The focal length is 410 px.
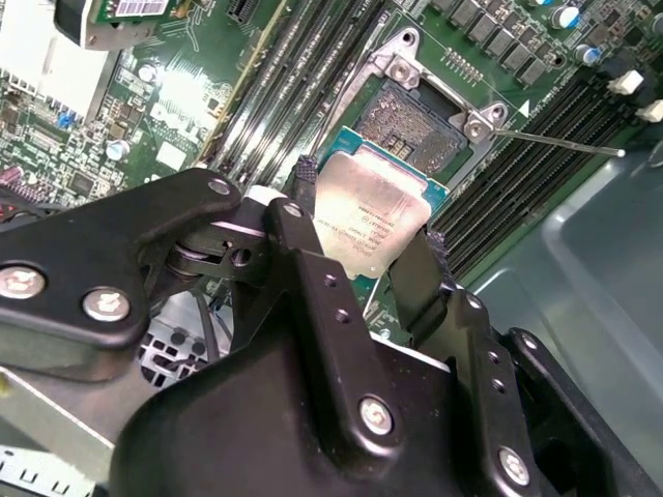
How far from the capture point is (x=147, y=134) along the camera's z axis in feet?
0.698

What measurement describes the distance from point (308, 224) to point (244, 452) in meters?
0.064

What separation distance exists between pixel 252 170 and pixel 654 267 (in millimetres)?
185

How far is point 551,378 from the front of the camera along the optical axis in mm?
100

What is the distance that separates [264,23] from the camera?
0.183m

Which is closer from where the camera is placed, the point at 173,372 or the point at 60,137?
the point at 60,137

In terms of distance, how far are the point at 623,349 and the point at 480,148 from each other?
0.356 feet

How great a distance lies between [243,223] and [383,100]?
0.120m

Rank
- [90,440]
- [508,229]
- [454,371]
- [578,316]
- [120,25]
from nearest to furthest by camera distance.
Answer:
[90,440], [454,371], [120,25], [578,316], [508,229]

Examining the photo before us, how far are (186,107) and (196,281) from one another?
5.25 inches

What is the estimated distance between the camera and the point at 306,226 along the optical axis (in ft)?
0.350

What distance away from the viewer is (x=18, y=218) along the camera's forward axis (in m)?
0.240

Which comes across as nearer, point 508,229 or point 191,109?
point 191,109

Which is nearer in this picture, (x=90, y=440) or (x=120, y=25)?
(x=90, y=440)

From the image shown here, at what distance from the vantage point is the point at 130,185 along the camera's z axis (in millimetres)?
229

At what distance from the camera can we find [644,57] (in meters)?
0.182

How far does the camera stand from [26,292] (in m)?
0.056

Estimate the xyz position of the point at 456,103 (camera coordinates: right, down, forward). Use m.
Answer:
(0.060, -0.068, 0.195)

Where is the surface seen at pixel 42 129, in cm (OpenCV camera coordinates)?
(-15.1, -6.1, 21.4)

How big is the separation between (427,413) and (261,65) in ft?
0.555

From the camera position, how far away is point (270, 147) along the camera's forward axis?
0.210m

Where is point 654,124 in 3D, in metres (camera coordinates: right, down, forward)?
(0.154, -0.058, 0.193)

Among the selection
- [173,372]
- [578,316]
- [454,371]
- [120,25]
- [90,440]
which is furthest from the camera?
[173,372]
